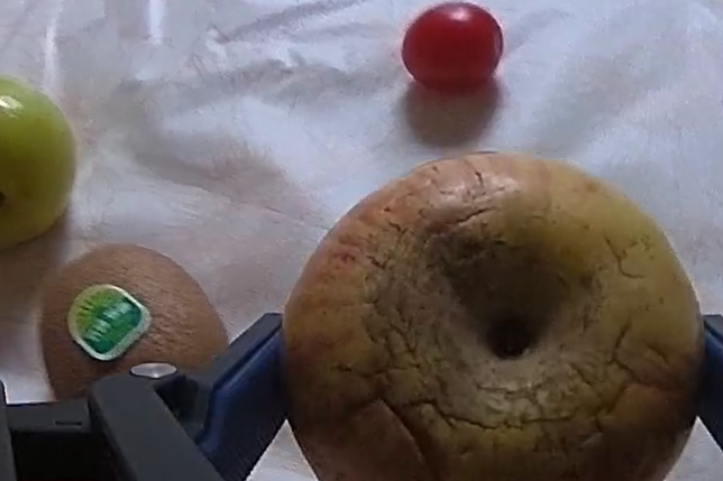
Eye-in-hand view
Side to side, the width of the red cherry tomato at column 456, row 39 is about 3.3 cm.
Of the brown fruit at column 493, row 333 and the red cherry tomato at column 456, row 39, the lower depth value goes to the brown fruit.
